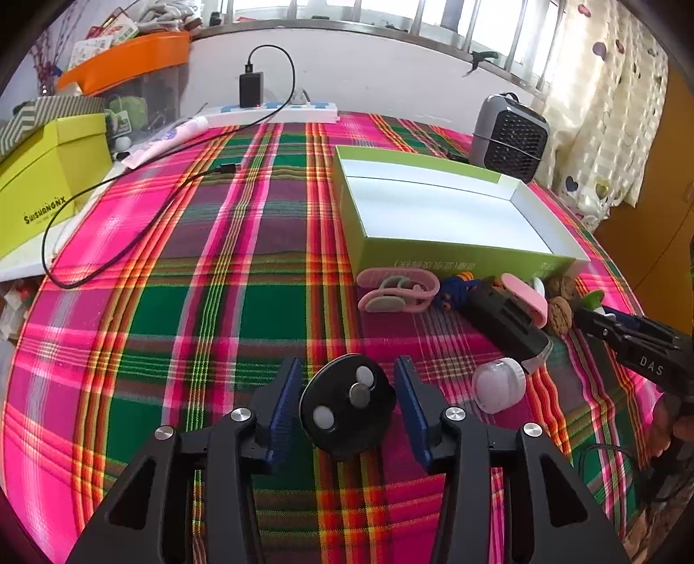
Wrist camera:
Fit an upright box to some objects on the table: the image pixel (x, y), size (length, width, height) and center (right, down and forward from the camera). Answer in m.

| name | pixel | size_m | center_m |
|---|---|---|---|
| clear plastic jar | [499, 385] | [0.024, 0.023, 0.027] | [0.075, 0.054, 0.115] |
| pink plastic clip | [409, 290] | [0.049, 0.024, 0.018] | [0.030, 0.007, 0.154] |

